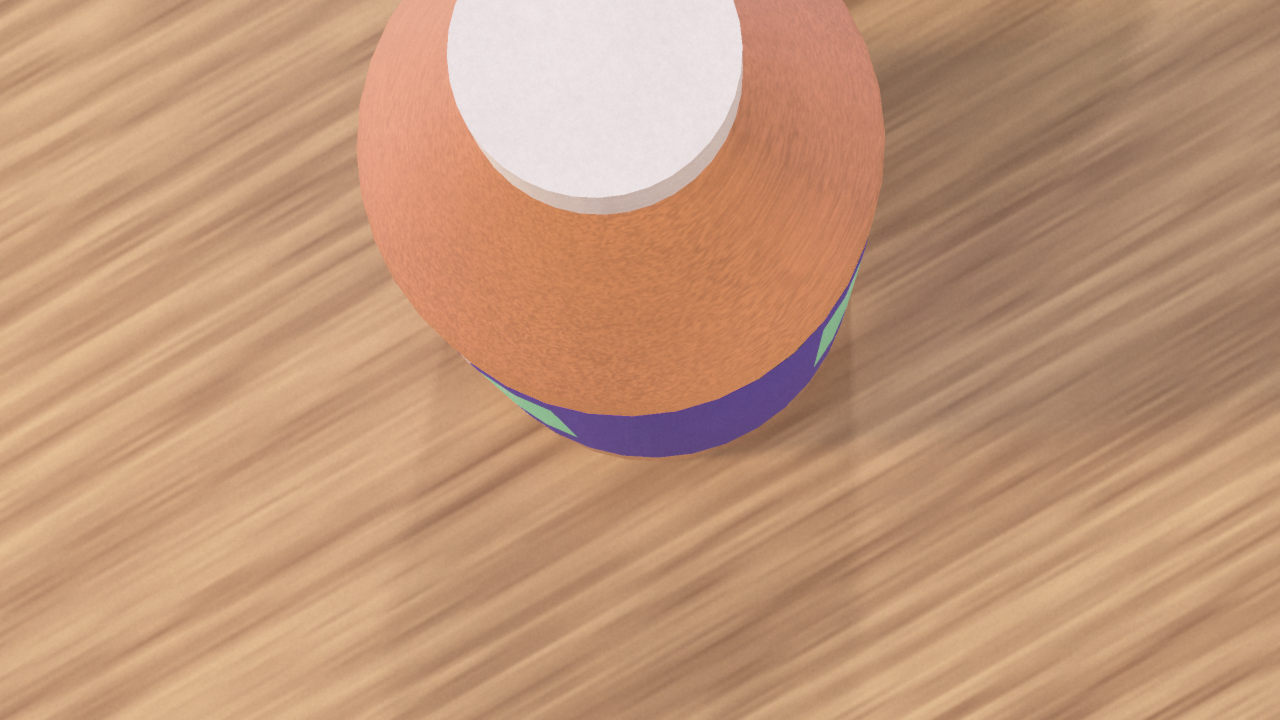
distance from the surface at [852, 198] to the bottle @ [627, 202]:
5.4 cm
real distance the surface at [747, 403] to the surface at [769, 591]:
8.8 cm
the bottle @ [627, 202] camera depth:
30.8 cm
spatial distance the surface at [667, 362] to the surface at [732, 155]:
3.4 cm
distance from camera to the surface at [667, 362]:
35.2 cm
